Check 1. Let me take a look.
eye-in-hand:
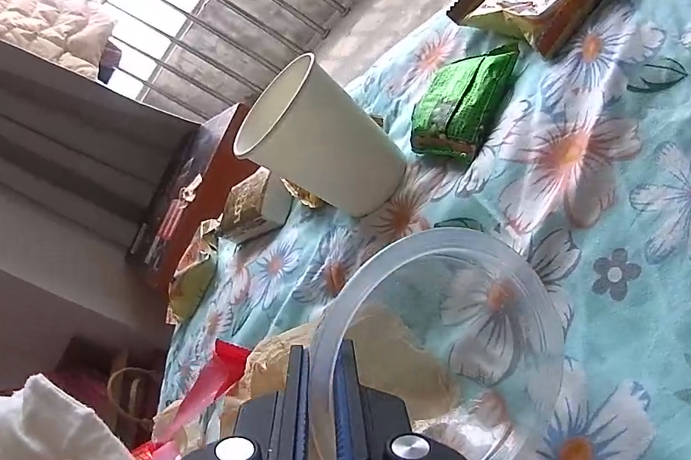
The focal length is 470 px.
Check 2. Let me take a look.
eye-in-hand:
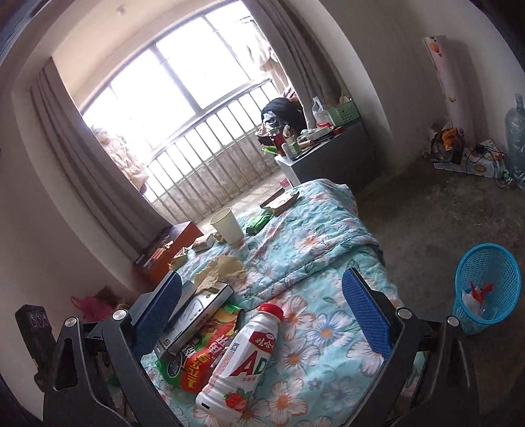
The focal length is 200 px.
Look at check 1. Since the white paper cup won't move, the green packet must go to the left in the image to meet it.
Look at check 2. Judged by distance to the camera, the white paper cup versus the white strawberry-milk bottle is farther.
